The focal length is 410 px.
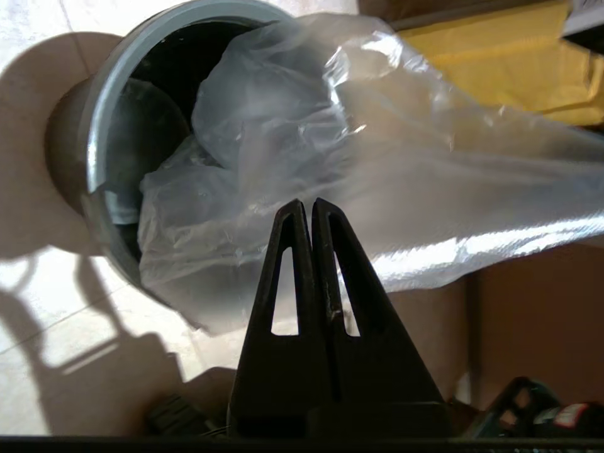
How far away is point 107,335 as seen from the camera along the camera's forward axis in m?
0.564

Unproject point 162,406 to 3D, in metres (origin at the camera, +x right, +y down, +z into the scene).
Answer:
(-0.223, 0.284, 0.624)

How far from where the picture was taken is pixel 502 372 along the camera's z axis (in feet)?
4.654

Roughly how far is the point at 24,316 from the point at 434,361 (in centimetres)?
117.4

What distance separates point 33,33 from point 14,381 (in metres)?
0.427

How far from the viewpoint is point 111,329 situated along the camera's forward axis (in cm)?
56.8

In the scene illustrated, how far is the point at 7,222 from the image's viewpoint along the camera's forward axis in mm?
459

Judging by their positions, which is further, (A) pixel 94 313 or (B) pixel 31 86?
(A) pixel 94 313

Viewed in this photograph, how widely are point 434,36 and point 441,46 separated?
0.87 inches

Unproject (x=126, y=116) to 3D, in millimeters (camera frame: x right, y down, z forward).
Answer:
(-227, -141, 511)

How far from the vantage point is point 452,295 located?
1349 millimetres

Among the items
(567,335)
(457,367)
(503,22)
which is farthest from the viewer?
(457,367)

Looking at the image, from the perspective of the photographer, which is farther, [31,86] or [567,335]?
[567,335]

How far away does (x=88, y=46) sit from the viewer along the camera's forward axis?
49.0 cm

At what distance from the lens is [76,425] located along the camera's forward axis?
55.3cm

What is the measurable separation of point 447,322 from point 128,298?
1.078 m

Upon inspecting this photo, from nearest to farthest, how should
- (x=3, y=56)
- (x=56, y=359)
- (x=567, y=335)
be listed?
1. (x=3, y=56)
2. (x=56, y=359)
3. (x=567, y=335)

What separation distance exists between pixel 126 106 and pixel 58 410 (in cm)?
42.1

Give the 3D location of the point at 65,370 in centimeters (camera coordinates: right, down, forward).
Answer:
(-32.5, 19.7, 53.0)

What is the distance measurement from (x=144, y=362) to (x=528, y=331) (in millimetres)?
1140

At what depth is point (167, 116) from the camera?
0.545 m

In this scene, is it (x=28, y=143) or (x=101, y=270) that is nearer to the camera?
(x=28, y=143)

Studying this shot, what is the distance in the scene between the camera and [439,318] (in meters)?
1.309
